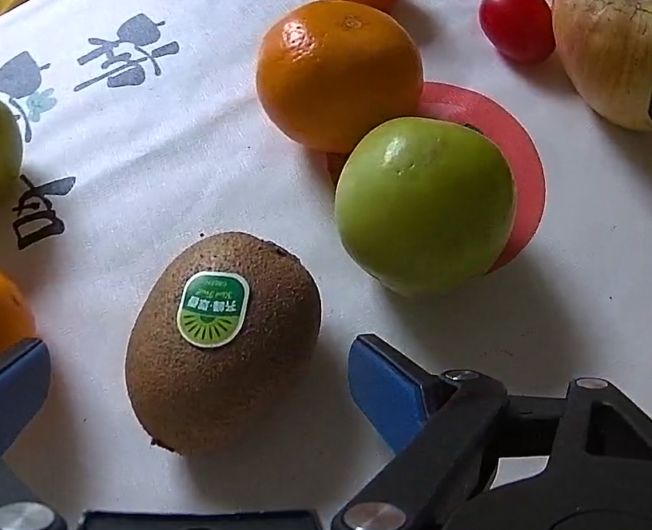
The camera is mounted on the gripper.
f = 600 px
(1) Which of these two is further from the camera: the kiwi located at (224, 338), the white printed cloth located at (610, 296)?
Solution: the white printed cloth
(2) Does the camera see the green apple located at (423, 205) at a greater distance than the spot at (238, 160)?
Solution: no
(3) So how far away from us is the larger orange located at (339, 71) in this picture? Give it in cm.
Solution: ~18.1 centimeters
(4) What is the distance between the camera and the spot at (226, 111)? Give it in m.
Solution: ~0.232 meters
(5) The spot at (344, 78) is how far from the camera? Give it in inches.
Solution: ~7.1 inches
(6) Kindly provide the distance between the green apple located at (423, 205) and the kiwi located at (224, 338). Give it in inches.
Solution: ~2.4 inches
